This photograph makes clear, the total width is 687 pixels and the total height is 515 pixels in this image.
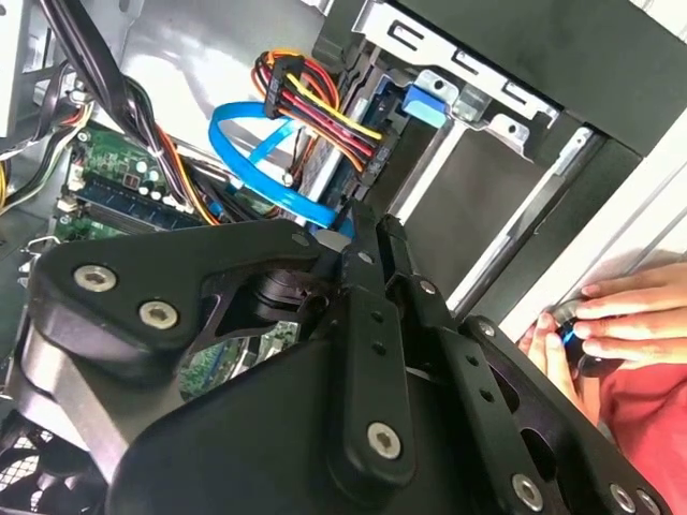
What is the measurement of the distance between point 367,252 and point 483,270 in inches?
3.54

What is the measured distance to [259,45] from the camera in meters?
0.29

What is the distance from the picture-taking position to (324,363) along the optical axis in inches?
3.21

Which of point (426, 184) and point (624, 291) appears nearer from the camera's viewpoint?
point (426, 184)

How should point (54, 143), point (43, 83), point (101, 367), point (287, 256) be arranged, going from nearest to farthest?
point (101, 367)
point (287, 256)
point (43, 83)
point (54, 143)

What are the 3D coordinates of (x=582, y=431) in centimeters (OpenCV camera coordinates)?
(5.2, 3.8, 9.1)

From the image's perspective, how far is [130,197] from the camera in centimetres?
31.3

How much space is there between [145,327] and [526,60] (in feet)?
0.47

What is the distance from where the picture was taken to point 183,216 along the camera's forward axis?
1.057 feet

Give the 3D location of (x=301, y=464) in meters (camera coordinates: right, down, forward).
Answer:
(-0.006, 0.030, 0.061)

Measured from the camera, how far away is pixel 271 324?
0.356 ft

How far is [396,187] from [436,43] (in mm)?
61

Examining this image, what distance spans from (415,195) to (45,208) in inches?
12.03

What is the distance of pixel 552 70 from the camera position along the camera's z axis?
0.473 feet

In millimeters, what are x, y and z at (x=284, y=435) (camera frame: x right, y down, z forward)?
(-9, 27, 64)

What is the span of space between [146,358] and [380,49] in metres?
0.17

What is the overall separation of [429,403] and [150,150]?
0.756ft

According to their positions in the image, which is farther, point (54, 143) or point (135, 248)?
point (54, 143)

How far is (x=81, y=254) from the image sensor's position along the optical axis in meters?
0.07

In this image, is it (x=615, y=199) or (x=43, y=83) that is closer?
(x=43, y=83)

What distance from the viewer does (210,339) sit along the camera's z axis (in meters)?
0.10

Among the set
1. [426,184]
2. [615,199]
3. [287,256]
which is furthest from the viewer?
[615,199]

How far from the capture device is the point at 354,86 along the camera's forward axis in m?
0.21
